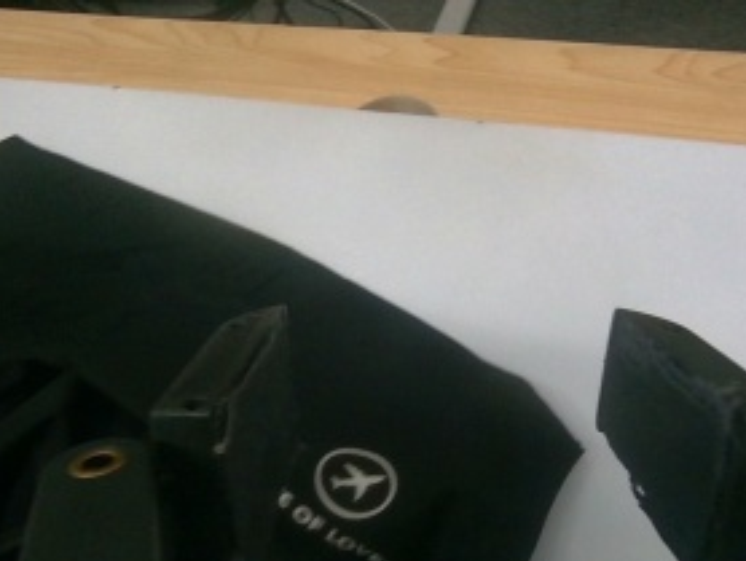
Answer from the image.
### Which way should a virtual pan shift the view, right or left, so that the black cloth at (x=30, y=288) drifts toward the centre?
left

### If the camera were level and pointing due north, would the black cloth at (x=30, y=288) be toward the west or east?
west

